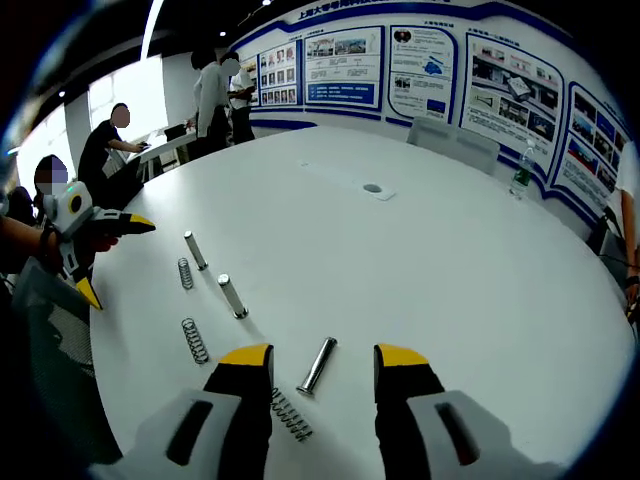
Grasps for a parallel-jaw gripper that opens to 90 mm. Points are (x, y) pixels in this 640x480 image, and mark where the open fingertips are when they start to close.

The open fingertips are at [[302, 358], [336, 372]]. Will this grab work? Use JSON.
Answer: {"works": true}

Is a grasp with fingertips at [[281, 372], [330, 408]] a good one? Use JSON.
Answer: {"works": true}

